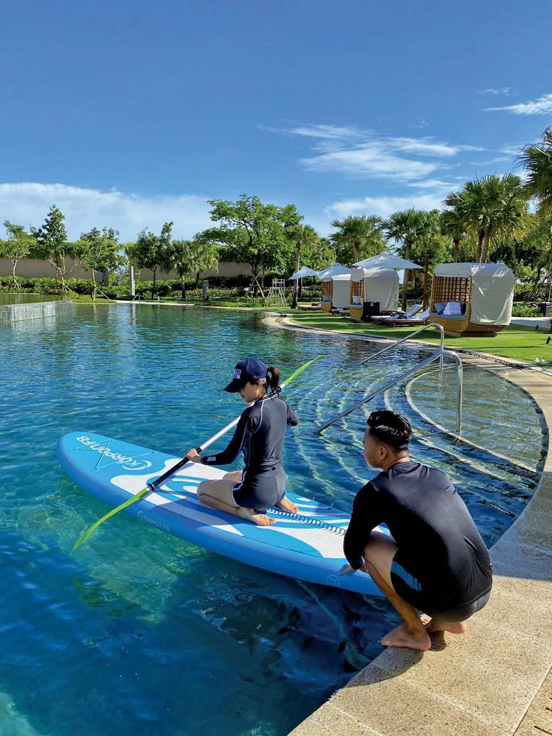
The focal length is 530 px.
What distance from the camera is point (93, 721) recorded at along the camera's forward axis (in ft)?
10.9

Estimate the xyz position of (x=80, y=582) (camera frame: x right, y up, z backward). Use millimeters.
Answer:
(-1766, -1937, -4801)

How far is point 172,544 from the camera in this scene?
5359mm

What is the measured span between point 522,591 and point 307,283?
2313 inches

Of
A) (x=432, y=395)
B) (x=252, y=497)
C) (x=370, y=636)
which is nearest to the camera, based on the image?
(x=370, y=636)

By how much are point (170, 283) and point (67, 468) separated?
5373 cm

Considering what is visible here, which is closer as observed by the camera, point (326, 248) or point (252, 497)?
point (252, 497)

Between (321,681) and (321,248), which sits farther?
(321,248)

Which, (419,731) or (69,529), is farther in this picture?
(69,529)

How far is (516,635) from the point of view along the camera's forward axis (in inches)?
136

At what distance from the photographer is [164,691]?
355 centimetres

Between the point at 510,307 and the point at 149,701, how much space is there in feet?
70.4

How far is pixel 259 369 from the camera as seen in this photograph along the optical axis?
4.70 metres

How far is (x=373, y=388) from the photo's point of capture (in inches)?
499

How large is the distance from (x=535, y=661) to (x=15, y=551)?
185 inches

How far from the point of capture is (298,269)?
158 feet

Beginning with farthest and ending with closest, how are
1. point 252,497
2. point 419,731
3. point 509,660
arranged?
point 252,497 > point 509,660 > point 419,731

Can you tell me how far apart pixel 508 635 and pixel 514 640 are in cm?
6

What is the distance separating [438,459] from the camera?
780cm

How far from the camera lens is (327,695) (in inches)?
135

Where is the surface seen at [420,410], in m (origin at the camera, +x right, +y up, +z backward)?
(2.88, -0.85, -10.59)

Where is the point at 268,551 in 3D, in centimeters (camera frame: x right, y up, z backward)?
(-7, -155, -448)

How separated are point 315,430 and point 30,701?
6.23 m
